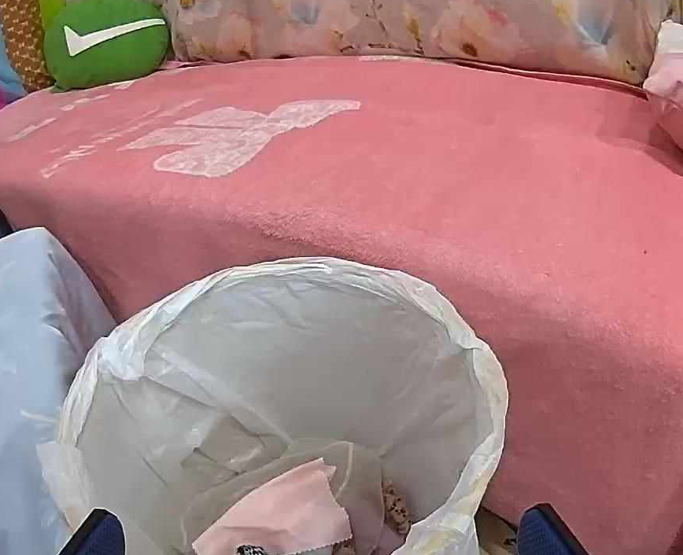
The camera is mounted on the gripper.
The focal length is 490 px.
The depth at the point at (266, 292) is 35 cm.
The depth at the white tick near (79, 43) is 107 cm.
The depth at the point at (157, 285) is 48 cm.
The depth at the point at (388, 456) is 39 cm.
The depth at the point at (661, 510) is 26 cm.
The depth at the point at (114, 52) is 110 cm.
Between the point at (185, 132) and the point at (215, 417), the more distant from the lens is the point at (185, 132).
Going straight from the point at (661, 510) to the white tick near (79, 43) covers 146 cm.
